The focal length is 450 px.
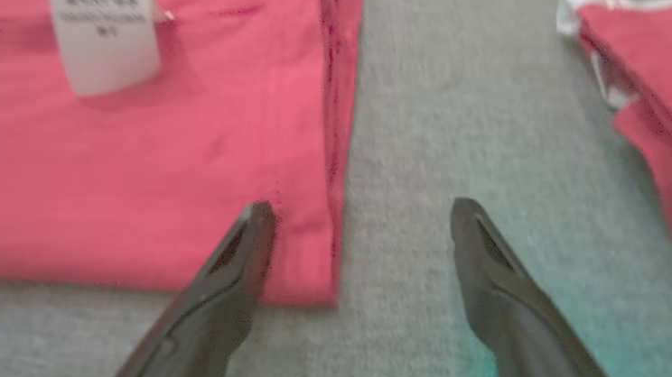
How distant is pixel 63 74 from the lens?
0.144 meters

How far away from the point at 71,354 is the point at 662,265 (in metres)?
0.132

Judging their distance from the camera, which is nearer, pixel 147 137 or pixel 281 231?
pixel 281 231

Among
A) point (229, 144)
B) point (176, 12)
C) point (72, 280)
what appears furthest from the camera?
point (176, 12)

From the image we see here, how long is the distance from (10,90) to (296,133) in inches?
3.70

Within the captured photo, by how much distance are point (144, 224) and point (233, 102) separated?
4.4 centimetres

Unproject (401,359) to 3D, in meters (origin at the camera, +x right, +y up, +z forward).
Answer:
(0.013, -0.035, 0.090)

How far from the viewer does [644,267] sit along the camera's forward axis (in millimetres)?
101

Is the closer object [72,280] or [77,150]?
[72,280]

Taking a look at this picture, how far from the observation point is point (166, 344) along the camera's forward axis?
7.2 cm

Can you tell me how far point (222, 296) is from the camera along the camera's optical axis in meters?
0.081

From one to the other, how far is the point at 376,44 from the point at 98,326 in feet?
0.394

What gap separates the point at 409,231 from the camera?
0.108m

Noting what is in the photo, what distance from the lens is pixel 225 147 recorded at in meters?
0.122

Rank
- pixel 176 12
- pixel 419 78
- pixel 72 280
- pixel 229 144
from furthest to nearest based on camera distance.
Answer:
pixel 176 12
pixel 419 78
pixel 229 144
pixel 72 280

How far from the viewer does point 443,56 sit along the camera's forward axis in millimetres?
153

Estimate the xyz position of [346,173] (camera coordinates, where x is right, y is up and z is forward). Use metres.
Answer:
(0.003, 0.004, 0.120)

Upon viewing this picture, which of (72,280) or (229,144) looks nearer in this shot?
(72,280)

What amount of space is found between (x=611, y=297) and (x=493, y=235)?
0.034 meters

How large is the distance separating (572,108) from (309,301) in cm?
10.1

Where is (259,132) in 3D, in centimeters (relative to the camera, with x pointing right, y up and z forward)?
(-2.1, 1.6, 12.3)

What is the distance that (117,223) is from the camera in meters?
0.108

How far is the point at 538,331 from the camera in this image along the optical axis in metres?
0.069
